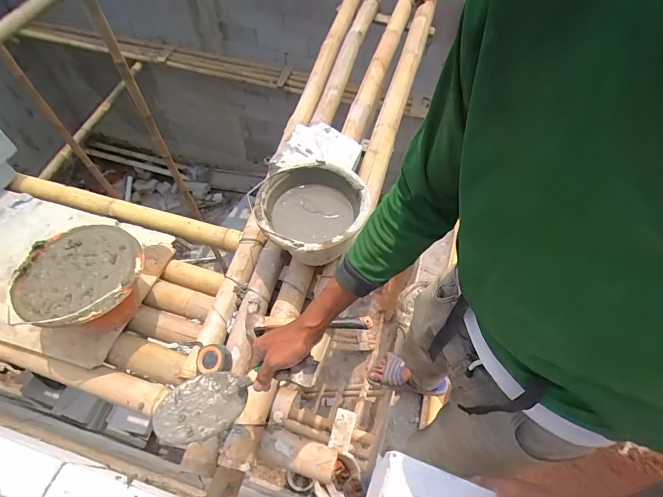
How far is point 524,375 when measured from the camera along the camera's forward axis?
46.4cm

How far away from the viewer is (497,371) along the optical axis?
508mm

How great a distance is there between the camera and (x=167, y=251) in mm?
1071

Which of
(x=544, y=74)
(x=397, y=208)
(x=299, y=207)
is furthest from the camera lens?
(x=299, y=207)

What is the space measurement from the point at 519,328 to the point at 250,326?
601 mm

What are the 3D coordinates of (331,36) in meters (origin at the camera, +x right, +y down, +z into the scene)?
(-0.001, -0.792, 1.425)

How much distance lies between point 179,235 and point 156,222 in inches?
2.85

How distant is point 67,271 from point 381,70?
1144mm

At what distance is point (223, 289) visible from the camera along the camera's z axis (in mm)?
928

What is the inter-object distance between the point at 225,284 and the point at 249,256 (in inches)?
3.60

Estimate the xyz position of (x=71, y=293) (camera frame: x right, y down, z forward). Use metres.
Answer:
(-0.538, 0.093, 0.789)

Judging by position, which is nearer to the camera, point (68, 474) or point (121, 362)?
point (68, 474)

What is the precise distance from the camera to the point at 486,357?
0.53 m

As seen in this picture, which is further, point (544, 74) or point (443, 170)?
point (443, 170)

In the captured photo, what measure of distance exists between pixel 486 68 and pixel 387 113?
1023 mm

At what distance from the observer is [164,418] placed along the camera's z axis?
0.58m

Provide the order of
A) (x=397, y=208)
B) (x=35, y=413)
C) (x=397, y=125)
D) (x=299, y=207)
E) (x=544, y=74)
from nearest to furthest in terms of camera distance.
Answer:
(x=544, y=74)
(x=397, y=208)
(x=299, y=207)
(x=397, y=125)
(x=35, y=413)

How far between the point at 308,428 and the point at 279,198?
5.851 ft

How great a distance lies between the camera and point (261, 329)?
2.791ft

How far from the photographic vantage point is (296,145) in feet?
3.36

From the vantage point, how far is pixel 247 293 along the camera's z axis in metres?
0.90

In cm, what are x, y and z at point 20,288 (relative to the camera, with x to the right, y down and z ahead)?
(-63.8, 8.3, 78.3)

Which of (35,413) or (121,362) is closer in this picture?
(121,362)
